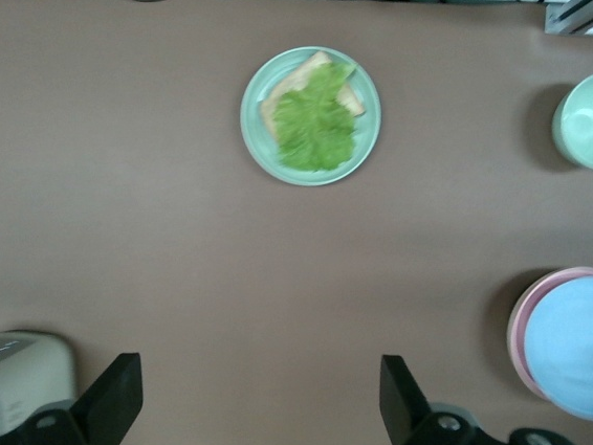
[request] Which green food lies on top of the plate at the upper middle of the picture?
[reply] A lettuce leaf
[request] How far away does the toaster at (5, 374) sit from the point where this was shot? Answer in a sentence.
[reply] It's about 48.4 centimeters away.
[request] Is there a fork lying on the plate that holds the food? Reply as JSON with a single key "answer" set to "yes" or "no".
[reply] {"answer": "no"}
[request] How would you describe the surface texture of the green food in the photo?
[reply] Ruffled and crinkly
